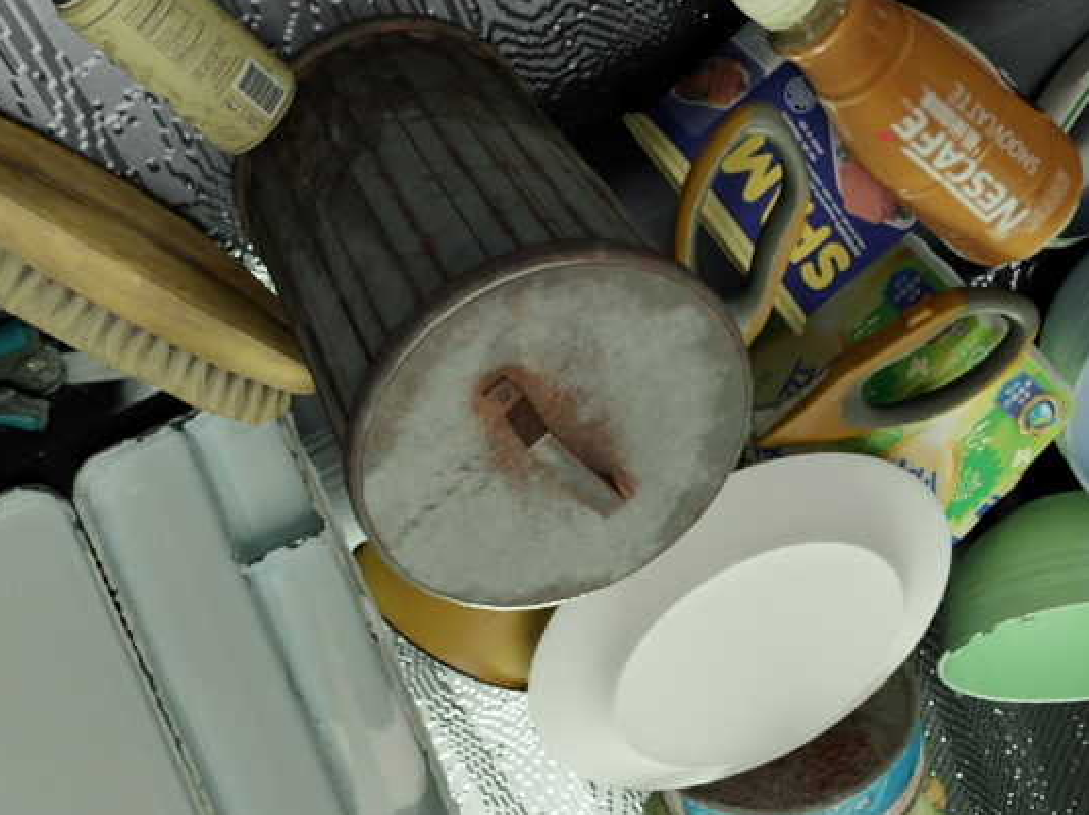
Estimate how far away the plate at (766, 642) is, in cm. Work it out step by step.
Opposite edges: (564, 767), (928, 486)
Physical size ≈ 18.7 cm
Apparent size = sqrt((928 - 564)^2 + (767 - 486)^2) = 460 px
Focal length ≈ 1870 px
Depth = focal length * physical size / apparent size = 1870 * 18.7 / 460 = 76.0 cm
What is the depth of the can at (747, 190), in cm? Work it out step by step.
Opposite edges: (691, 71), (852, 280)
Physical size ≈ 10.4 cm
Apparent size = sqrt((852 - 691)^2 + (280 - 71)^2) = 264 px
Depth = focal length * physical size / apparent size = 1870 * 10.4 / 264 = 73.7 cm
